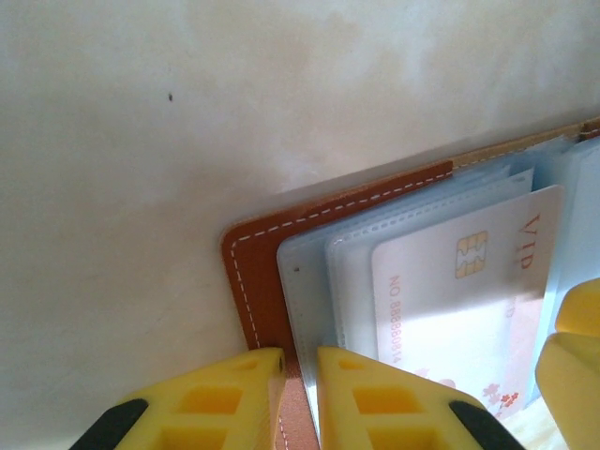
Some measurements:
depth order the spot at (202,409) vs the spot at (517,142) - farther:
The spot at (517,142).
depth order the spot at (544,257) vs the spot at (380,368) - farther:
The spot at (544,257).
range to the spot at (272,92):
6.9cm.
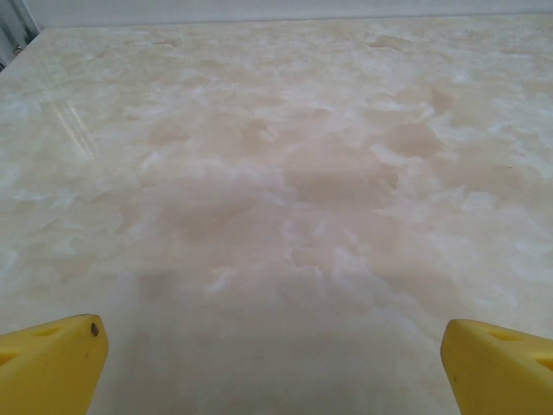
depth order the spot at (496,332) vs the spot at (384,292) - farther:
The spot at (384,292).
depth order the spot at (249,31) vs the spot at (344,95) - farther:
The spot at (249,31).
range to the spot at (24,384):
6.5cm.
